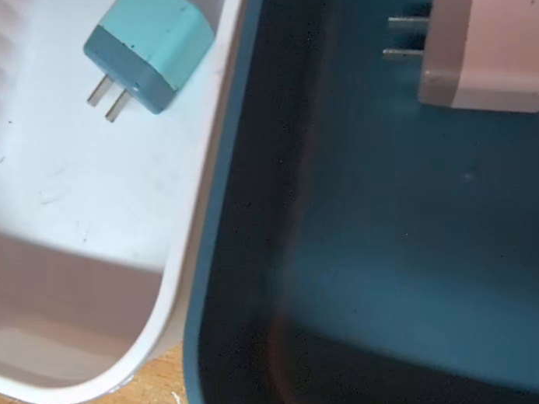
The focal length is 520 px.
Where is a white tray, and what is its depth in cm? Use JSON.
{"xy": [15, 223], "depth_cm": 27.4}
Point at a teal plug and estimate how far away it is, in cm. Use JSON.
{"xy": [149, 42], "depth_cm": 23.0}
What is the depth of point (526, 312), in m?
0.196
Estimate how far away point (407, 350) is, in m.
0.207
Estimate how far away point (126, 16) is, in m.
0.235
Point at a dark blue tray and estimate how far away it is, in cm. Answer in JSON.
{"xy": [528, 327], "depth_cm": 19.5}
